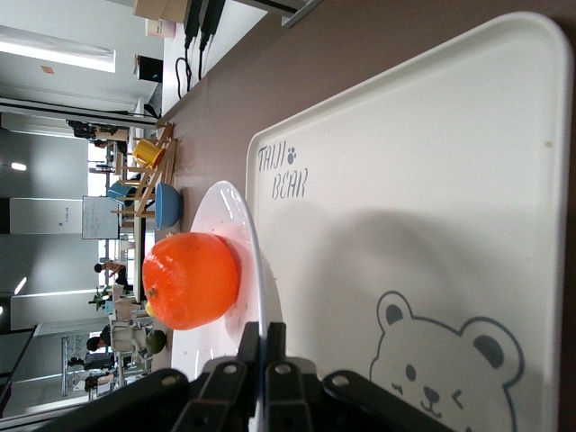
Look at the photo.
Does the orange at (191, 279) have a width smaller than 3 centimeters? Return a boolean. false
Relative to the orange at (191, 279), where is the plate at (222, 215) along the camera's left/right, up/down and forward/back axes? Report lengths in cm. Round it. right by 2; up by 4; forward by 2
